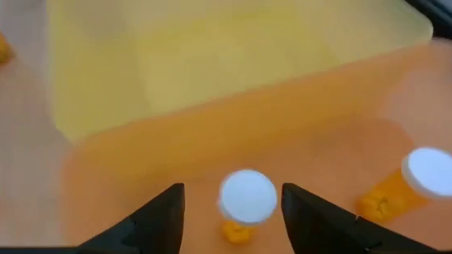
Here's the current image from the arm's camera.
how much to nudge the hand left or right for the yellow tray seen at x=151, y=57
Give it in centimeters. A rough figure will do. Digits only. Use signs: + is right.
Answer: -7
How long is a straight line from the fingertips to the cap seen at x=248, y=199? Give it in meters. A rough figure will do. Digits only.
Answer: 0.02
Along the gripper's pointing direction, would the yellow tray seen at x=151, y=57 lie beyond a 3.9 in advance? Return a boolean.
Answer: true
